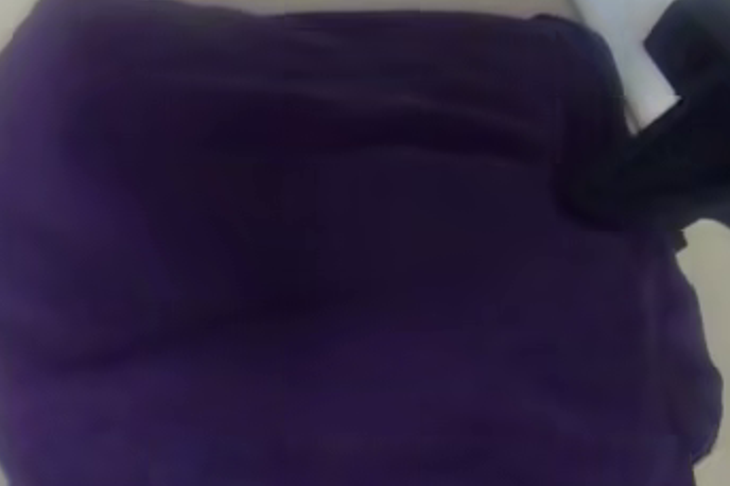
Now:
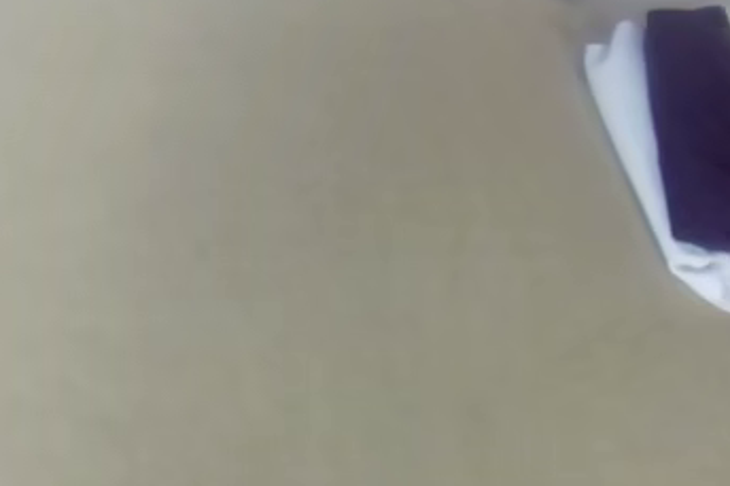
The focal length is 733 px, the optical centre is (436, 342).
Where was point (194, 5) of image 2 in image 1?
out of view
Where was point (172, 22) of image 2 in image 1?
out of view
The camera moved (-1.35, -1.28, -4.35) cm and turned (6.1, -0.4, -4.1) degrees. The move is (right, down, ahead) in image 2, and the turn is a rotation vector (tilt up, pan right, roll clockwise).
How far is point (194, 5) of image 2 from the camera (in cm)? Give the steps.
In image 1: out of view, so can't triangulate
Depth ~ 31.0 cm
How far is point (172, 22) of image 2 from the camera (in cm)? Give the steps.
In image 1: out of view, so can't triangulate
Depth ~ 29.7 cm
